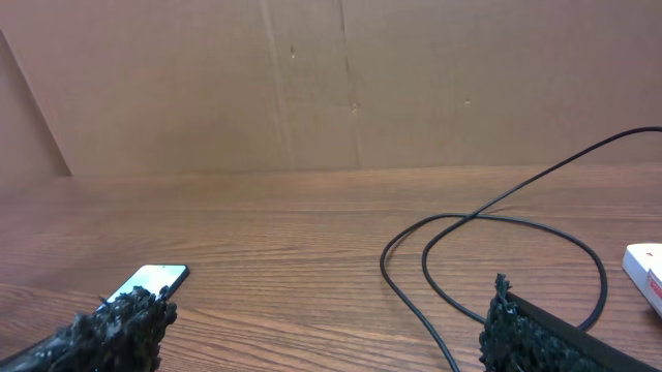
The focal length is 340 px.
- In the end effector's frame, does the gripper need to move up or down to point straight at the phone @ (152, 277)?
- It's down.
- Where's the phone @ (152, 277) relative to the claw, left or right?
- Looks like left.
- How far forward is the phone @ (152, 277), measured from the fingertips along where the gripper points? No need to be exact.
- 10 inches ahead.
